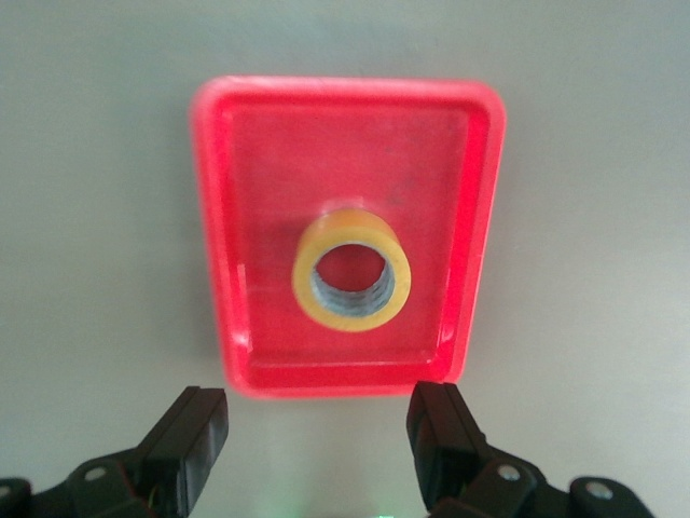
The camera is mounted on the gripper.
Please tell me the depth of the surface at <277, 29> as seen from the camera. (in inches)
It's roughly 13.5 inches from the lens.
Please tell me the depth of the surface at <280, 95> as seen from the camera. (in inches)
It's roughly 13.8 inches from the lens.
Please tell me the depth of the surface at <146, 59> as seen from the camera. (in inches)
It's roughly 13.6 inches from the lens.
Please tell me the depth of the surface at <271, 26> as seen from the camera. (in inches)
It's roughly 13.4 inches from the lens.
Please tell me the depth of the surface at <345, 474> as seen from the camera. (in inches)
It's roughly 22.4 inches from the lens.
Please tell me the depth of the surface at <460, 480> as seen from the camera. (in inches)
It's roughly 5.3 inches from the lens.
